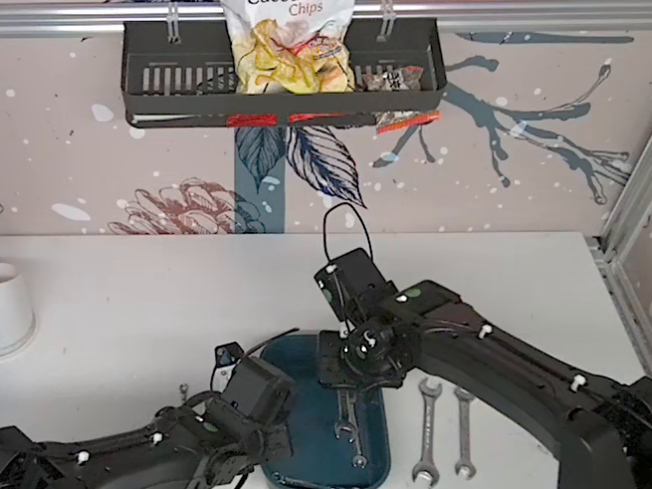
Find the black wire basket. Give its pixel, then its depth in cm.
(175, 73), 96.1 cm
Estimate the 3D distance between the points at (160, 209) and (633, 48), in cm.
74.9
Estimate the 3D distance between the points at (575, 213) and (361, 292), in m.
0.68
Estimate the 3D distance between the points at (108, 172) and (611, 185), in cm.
84.2
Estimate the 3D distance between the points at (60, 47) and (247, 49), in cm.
29.4
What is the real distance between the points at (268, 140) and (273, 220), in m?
0.16
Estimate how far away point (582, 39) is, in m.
1.02
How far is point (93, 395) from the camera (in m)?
1.03
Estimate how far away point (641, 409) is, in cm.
52.8
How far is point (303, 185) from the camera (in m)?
1.21
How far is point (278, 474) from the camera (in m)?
0.95
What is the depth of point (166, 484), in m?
0.64
